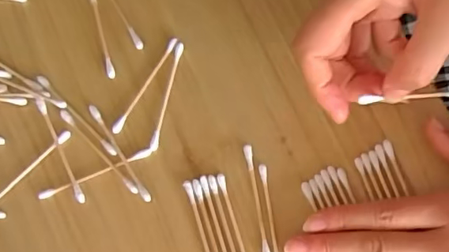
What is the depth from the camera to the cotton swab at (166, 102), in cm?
32.4
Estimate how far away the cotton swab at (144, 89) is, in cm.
32.5
